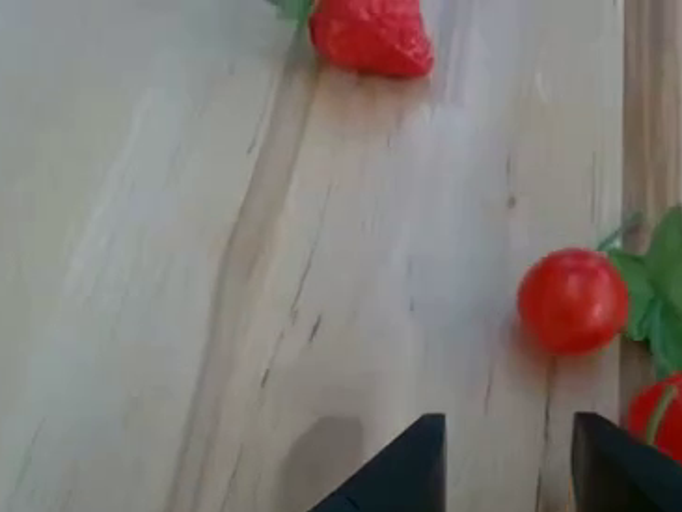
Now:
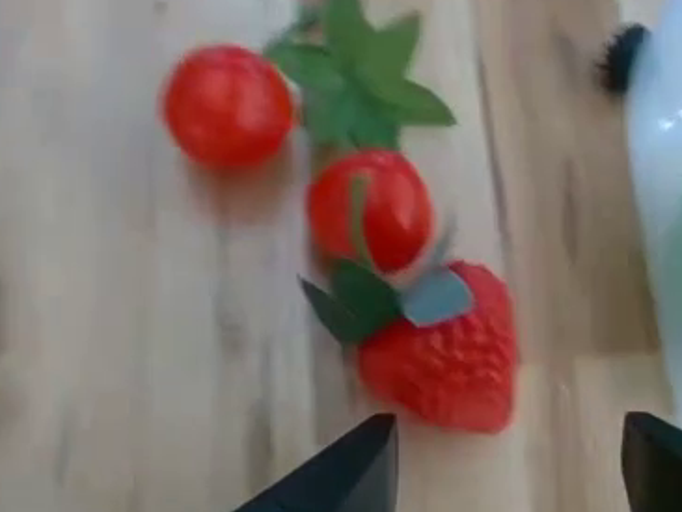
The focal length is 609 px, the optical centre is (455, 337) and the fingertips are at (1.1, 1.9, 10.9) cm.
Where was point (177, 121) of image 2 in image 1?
[534, 312]
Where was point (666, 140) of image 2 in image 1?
out of view
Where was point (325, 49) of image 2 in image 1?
[642, 259]
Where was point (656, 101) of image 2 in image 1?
out of view
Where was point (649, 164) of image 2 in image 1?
out of view
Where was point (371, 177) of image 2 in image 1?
out of view
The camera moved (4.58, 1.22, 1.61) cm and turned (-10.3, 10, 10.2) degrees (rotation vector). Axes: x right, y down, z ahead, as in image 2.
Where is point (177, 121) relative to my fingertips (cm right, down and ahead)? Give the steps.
Same point in image 1: (534, 312)
Lens distortion: small
Corrected for the turn = (534, 312) rotated by (10.3, -10, -10.2) degrees = (412, 197)
Disparity in x = 412 - 177 = 235 px
Pixels from centre = 412 - 455 = -43 px
Depth = (focal length * move right - pixels from centre * move ahead) / disparity = (609 * 4.58 - (-43) * 1.61) / 235 = (2789.22 - (-69.23)) / 235 = 2858.45 / 235 = 12.2 cm
Right of the camera = (x - centre x) * depth / focal length = (177 - 455) * 12.2 / 609 = -5.6 cm
Down from the camera = (y - centre y) * depth / focal length = (121 - 337) * 12.2 / 609 = -4.3 cm
Offset = (right, down, depth) - fingertips = (-5.6, -4.3, 12.2) - (1.1, 1.9, 10.9) = (-6.7, -6.2, 1.3) cm
Would the fingertips close on that exact spot? no
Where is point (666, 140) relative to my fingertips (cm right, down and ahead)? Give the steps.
Same point in image 1: out of view, so can't triangulate
Estimated depth ≈ 14.9 cm
Right of the camera = (x - centre x) * depth / focal length = (666 - 455) * 14.9 / 609 = 5.2 cm
Down from the camera = (y - centre y) * depth / focal length = (140 - 337) * 14.9 / 609 = -4.8 cm
Offset = (right, down, depth) - fingertips = (5.2, -4.8, 14.9) - (1.1, 1.9, 10.9) = (4.1, -6.7, 4.0) cm
Would the fingertips close on that exact spot? no
